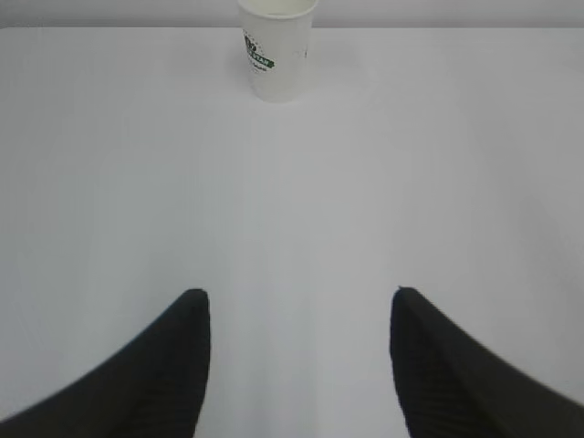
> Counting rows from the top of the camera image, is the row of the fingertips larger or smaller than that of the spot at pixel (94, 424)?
The row number is smaller for the fingertips.
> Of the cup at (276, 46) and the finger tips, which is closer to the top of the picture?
The cup at (276, 46) is closer to the top edge than the finger tips.
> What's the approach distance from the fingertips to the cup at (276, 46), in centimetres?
About 39.8 centimetres, forward only.
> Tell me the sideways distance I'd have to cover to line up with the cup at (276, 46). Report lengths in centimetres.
Roughly 2.1 centimetres to the left for the cup at (276, 46).
